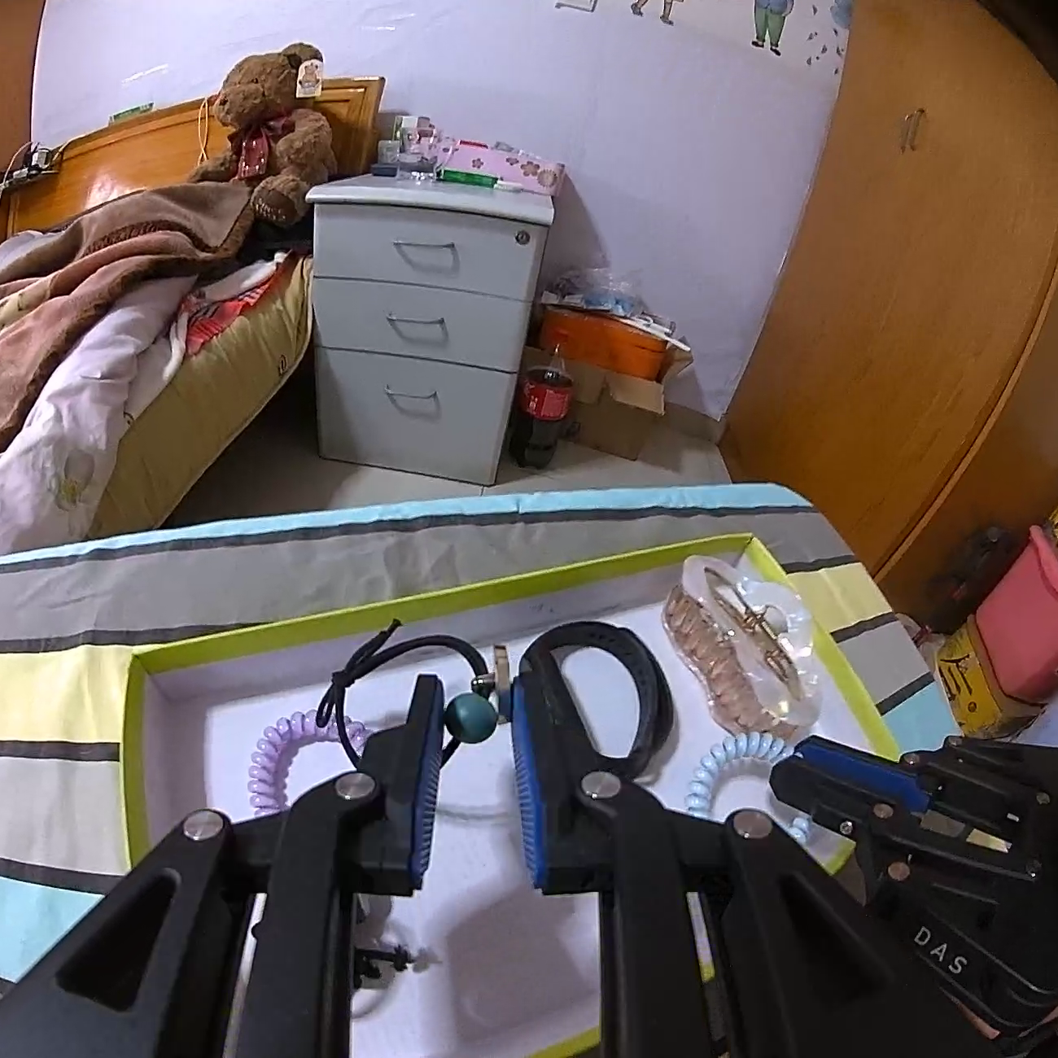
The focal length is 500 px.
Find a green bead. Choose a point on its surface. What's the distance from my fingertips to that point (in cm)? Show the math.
Where the fingertips would meet: at (473, 690), depth ≈ 13.1 cm
Green bead: at (470, 718), depth ≈ 11.8 cm
Ahead = object depth - fingertip depth = 11.8 - 13.1 = -1.3 cm
Right of the fingertips ≈ -0.1 cm
Down from the fingertips ≈ 0.4 cm
Straight-line distance = √(ahead² + right² + down²) = √((-1.3)² + (-0.1)² + 0.4²) = 1.4 cm
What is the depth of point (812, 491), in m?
0.805
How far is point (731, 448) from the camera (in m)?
1.244
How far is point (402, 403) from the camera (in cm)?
93.0
